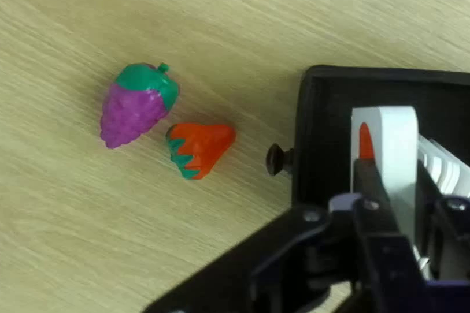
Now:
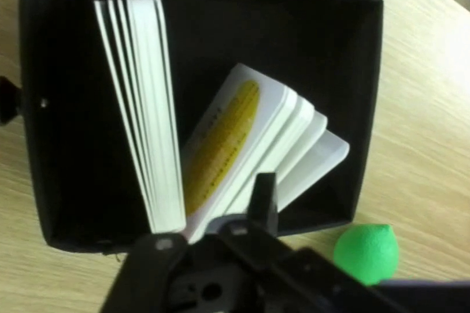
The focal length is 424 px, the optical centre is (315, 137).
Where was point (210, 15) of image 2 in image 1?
[411, 100]
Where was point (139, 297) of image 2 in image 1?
on the gripper
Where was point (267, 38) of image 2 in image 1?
[456, 117]
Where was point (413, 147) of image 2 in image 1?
out of view
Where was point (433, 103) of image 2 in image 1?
out of view
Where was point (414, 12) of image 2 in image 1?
out of view
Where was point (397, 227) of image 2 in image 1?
out of view
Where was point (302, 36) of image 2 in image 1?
out of view
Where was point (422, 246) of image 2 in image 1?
out of view
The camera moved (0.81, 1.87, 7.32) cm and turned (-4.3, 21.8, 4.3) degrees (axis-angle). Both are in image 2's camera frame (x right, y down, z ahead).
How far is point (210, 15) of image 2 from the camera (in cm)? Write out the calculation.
In image 1: (411, 100)
Lens distortion: small
Without the rotation = (411, 100) rotated by (4.3, -21.8, -4.3) degrees = (243, 67)
Shift in y = 67 - 15 = 52 px
Pixels from centre = 67 - 137 = -70 px
Depth = (focal length * move down - pixels from centre * move ahead) / shift = (424 * 1.87 - (-70) * 7.32) / 52 = (792.88 - (-512.4)) / 52 = 1305.28 / 52 = 25.1 cm
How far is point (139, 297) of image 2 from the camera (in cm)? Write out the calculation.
In image 1: it moves with the camera, so can't triangulate
Depth ~ 8.9 cm
